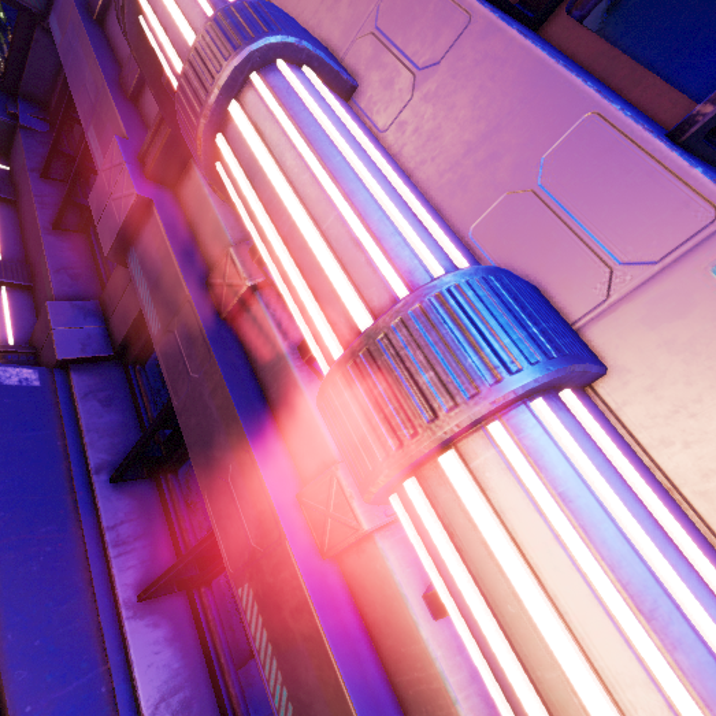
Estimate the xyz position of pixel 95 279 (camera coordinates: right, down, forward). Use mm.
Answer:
(-3512, -1031, 5632)

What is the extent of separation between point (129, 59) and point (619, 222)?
17.4 feet

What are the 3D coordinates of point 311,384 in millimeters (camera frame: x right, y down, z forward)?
(-314, 174, 2836)

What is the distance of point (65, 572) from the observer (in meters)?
3.58

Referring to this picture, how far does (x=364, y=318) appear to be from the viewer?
1459mm

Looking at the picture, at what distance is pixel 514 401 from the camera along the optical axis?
119cm

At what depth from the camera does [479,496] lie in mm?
1186

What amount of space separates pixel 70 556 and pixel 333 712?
288 centimetres

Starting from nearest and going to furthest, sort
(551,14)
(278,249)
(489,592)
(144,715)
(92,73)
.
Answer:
(489,592) → (278,249) → (551,14) → (144,715) → (92,73)

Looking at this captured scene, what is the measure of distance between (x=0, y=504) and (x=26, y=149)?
5765mm

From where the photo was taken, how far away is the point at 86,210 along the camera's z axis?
580 cm

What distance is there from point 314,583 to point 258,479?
663mm

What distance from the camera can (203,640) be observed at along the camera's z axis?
12.2 ft

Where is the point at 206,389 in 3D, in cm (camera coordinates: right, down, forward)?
(-108, 22, 300)

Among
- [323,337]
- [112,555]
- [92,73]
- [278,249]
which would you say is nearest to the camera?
[323,337]

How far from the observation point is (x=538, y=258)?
169 cm

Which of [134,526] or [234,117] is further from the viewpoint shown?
[134,526]

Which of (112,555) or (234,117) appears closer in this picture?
(234,117)

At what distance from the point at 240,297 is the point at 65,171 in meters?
5.65

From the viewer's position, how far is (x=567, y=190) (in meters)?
1.65

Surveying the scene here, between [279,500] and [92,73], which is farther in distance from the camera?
[92,73]

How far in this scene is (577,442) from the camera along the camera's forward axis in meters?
1.18

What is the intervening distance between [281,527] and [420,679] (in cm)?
102
